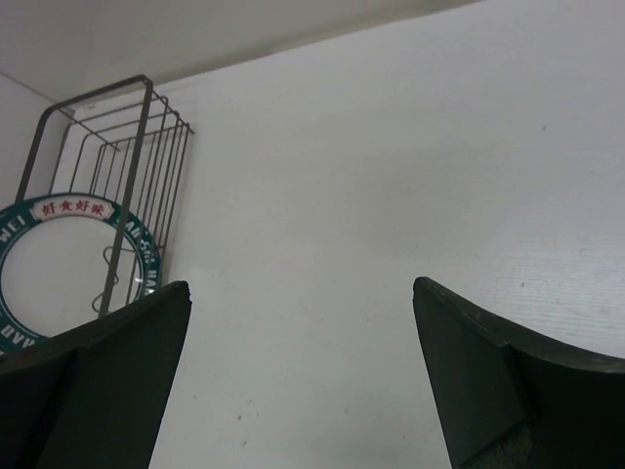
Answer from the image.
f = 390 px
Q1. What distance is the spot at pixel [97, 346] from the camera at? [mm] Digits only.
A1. 86

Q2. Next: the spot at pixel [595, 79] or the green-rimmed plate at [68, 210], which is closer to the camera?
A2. spot at pixel [595, 79]

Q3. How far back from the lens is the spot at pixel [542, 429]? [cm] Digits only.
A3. 6.5

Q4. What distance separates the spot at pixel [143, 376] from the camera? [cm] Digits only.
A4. 10.8

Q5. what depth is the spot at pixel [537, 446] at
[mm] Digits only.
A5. 68

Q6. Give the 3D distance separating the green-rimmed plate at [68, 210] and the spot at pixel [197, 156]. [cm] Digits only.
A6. 18.8

